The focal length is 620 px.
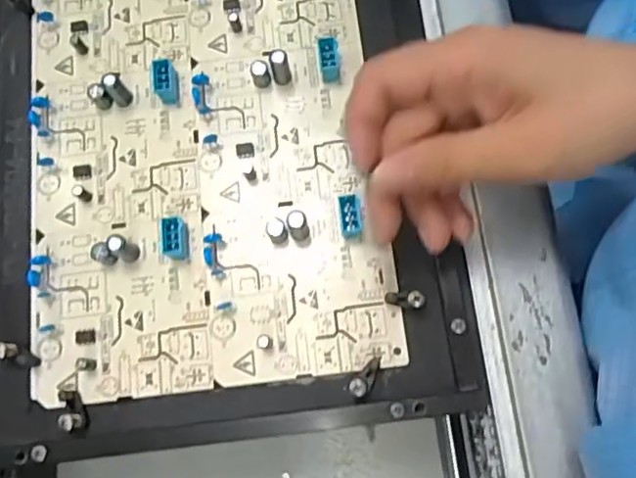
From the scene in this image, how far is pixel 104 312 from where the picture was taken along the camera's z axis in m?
0.32

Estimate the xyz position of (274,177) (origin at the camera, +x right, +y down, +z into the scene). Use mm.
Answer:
(-23, -33, 333)

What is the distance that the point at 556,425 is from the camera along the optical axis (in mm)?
285

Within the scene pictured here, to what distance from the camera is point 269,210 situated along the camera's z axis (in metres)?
0.33

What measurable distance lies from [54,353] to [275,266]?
0.396 feet

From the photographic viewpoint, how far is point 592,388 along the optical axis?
28.7 cm

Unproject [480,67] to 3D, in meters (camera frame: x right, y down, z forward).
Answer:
(0.062, -0.066, 0.237)

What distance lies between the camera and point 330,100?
13.46 inches

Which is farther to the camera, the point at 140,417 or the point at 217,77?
the point at 217,77

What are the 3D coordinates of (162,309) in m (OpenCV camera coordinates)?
(-0.080, 0.036, 0.318)

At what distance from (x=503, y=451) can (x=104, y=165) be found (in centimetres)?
25.3

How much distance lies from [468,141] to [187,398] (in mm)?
181

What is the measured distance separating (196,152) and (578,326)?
0.21 meters

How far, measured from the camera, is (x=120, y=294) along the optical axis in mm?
321

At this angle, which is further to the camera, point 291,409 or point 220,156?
point 220,156

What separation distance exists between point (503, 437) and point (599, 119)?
154 mm

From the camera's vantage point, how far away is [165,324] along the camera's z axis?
0.32 metres

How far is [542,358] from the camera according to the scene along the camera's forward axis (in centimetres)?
29.3

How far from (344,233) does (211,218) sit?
0.234 feet

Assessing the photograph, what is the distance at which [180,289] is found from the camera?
320 millimetres
